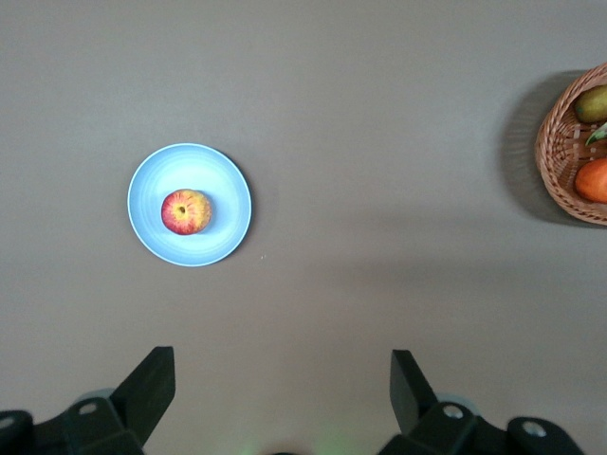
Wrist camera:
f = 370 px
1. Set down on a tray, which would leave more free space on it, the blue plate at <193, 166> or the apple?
the apple
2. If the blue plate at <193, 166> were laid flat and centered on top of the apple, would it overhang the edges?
yes
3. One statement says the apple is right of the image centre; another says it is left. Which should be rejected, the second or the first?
the first
